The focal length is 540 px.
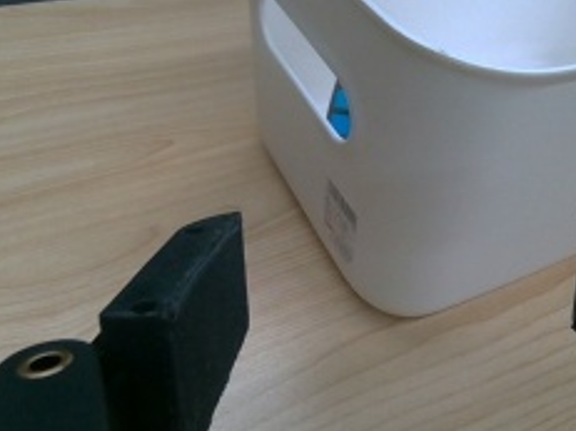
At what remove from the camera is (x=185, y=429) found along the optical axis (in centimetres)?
7.5

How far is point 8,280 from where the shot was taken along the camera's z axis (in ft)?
0.871

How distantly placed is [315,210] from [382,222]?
64mm

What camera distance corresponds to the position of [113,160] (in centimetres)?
31.9

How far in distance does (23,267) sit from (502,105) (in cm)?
22.8

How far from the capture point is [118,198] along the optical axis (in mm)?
301

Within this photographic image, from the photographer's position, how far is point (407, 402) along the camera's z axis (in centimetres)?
23.0

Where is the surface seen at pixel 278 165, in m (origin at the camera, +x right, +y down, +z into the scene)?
(-0.005, -0.027, 0.302)

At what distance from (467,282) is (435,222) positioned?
0.059m

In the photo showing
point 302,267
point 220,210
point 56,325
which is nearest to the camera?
point 56,325

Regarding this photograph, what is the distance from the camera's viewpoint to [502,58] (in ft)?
1.252

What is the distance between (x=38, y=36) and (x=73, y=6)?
44 millimetres

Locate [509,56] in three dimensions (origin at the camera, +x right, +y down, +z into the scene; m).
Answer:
(0.164, -0.118, 0.383)

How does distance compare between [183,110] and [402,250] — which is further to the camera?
[183,110]

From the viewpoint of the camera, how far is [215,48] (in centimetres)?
39.6

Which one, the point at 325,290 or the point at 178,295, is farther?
the point at 325,290

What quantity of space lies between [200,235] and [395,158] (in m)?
0.102

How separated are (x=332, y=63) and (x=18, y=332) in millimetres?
177

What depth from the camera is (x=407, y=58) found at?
0.483 feet

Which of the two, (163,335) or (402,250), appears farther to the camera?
(402,250)

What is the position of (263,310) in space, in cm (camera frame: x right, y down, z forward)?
(-1.1, 4.5, 25.9)

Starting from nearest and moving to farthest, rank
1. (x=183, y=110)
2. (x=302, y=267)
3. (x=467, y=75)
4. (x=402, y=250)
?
(x=467, y=75) < (x=402, y=250) < (x=302, y=267) < (x=183, y=110)

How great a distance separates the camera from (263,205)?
0.301 meters
